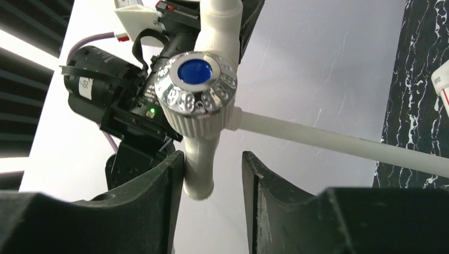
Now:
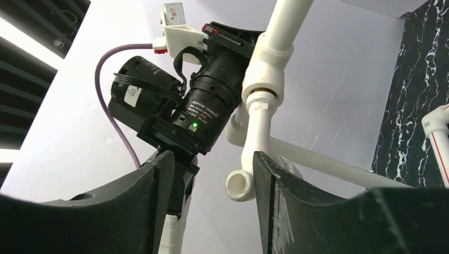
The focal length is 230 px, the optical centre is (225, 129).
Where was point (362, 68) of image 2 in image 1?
[365, 29]
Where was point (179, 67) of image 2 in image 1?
[138, 52]
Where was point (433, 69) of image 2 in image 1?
[444, 16]
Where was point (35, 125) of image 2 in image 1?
[40, 129]
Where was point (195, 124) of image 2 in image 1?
[153, 110]
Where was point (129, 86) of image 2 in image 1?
[81, 78]
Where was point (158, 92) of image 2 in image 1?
[109, 81]
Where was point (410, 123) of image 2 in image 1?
[420, 82]
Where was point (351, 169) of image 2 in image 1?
[345, 139]
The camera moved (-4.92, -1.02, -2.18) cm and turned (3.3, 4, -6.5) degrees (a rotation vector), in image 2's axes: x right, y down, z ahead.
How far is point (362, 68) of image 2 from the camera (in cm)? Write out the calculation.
Match in image 1: (365, 29)
Lens distortion: small
Corrected for the turn = (365, 29) rotated by (-3.3, -4, 6.5) degrees = (350, 62)
Shift in x = 350 − 362 = -12 px
Pixels from centre = 350 − 225 = 125 px
Depth = (focal length × move right − pixels from centre × move ahead) / shift = (230 × (-4.92) − 125 × (-2.18)) / (-12) = (-1131.6 − (-272.5)) / (-12) = -859.1 / (-12) = 71.6 cm
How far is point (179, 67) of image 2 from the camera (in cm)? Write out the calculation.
Match in image 1: (138, 52)
Lens distortion: small
Corrected for the turn = (138, 52) rotated by (-3.3, -4, 6.5) degrees = (130, 54)
Shift in x = 130 − 179 = -49 px
Pixels from centre = 130 − 225 = -95 px
Depth = (focal length × move right − pixels from centre × move ahead) / shift = (230 × (-4.92) − (-95) × (-2.18)) / (-49) = (-1131.6 − 207.1) / (-49) = -1338.7 / (-49) = 27.3 cm
